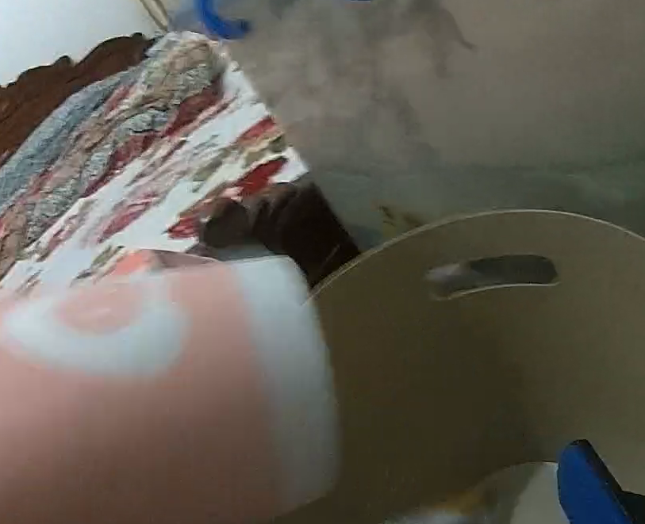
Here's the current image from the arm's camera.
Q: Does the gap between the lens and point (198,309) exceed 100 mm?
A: no
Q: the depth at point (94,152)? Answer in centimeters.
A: It's 138.1 cm away.
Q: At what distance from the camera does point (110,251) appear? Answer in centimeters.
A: It's roughly 75.3 cm from the lens.
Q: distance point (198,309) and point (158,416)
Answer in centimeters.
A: Estimated: 1.9 cm.
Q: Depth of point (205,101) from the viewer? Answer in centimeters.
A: That's 135.1 cm.
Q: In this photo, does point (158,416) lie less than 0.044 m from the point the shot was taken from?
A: no
